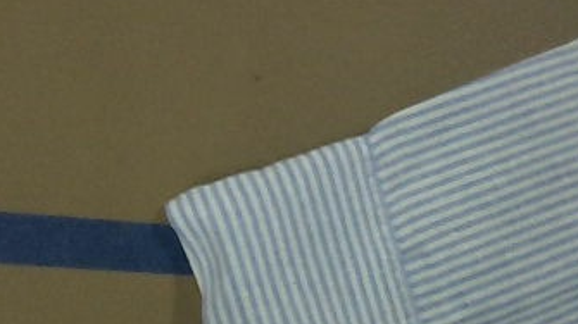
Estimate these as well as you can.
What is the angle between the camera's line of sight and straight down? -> Approx. 14 degrees
